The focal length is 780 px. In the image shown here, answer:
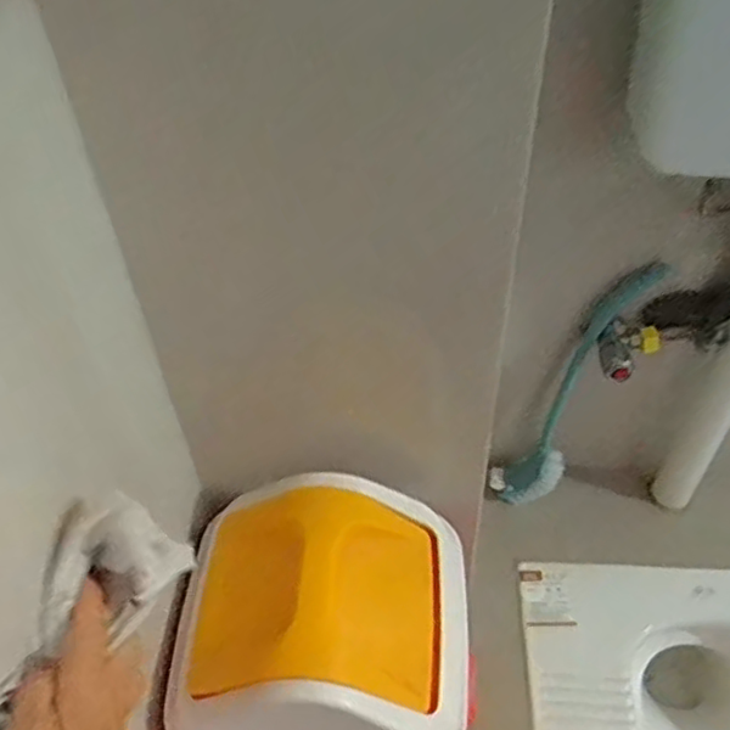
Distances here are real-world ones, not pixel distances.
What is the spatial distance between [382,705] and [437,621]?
0.09m

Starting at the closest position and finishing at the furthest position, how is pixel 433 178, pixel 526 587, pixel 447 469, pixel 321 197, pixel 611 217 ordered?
1. pixel 433 178
2. pixel 321 197
3. pixel 447 469
4. pixel 611 217
5. pixel 526 587

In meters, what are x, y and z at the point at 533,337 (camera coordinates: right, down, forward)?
(0.205, -0.033, 0.941)

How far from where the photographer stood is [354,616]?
0.57m

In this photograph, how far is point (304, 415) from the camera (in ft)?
2.44

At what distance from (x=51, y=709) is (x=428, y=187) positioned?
387 millimetres

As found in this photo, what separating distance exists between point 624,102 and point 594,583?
0.58 metres

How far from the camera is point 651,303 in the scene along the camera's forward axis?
34.35 inches

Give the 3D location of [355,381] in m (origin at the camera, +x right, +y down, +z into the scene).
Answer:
(-0.008, 0.015, 0.700)

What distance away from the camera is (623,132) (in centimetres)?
63.4

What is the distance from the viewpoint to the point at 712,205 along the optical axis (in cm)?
61.9

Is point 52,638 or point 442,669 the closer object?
point 52,638

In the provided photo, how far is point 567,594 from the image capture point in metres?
0.94

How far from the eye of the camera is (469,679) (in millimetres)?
590

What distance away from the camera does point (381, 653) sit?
560mm

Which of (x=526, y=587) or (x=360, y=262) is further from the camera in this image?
(x=526, y=587)

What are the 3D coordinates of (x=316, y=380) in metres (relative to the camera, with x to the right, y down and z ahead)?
(-0.044, 0.014, 0.717)

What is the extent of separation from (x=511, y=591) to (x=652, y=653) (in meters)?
0.18

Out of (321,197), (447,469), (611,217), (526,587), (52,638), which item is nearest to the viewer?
(52,638)

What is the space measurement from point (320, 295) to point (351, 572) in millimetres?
236

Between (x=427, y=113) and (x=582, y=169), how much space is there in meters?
0.30

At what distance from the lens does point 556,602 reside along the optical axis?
93.4cm

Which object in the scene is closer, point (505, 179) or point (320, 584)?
point (505, 179)
